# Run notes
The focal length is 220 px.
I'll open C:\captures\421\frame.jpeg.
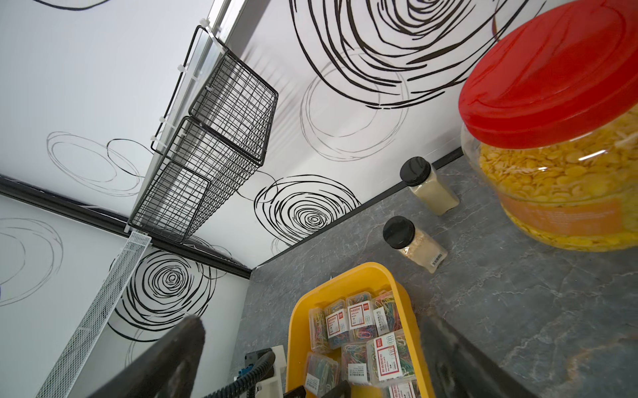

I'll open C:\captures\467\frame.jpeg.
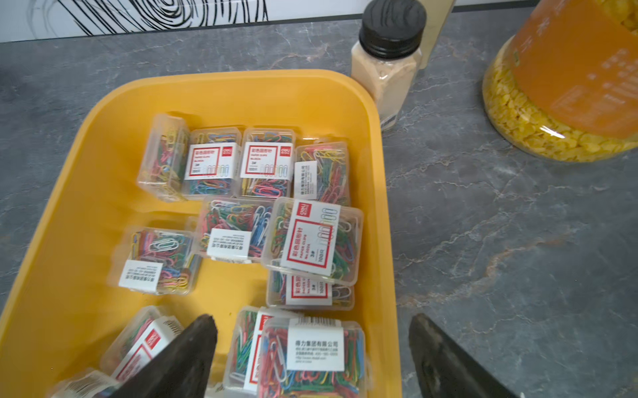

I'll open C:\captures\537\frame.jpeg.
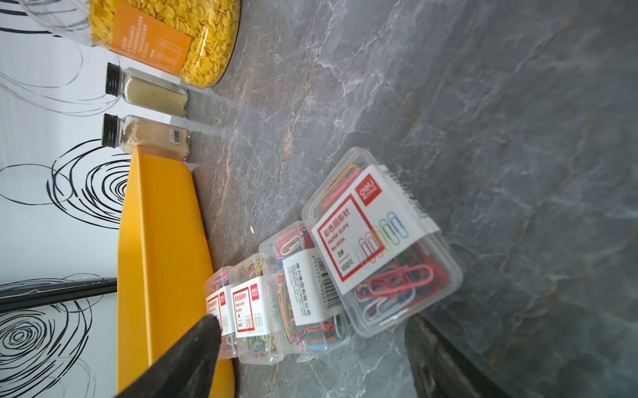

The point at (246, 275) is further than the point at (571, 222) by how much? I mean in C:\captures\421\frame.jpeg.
~70.1 centimetres
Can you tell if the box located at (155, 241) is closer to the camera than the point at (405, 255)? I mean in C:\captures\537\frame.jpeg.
no
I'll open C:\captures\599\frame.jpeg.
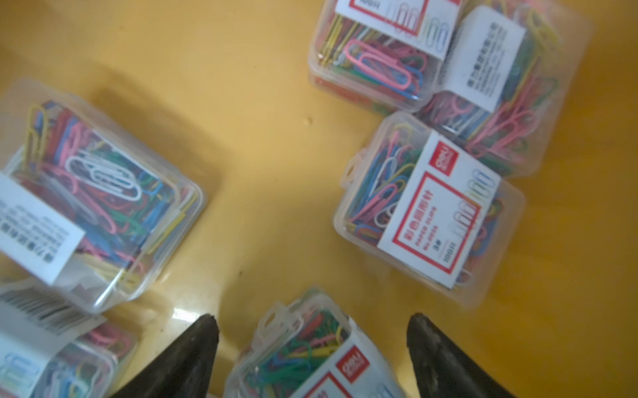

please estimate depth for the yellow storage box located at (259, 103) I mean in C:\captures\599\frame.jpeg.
~10.3 centimetres
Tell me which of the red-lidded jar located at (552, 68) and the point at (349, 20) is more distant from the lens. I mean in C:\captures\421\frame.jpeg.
the point at (349, 20)
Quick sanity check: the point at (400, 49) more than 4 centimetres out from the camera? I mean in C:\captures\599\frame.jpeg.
yes
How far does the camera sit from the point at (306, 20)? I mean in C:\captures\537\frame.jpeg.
~17.3 centimetres
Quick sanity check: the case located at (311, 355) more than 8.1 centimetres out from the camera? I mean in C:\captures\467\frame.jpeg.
yes
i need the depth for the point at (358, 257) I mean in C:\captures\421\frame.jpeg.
~48.6 centimetres
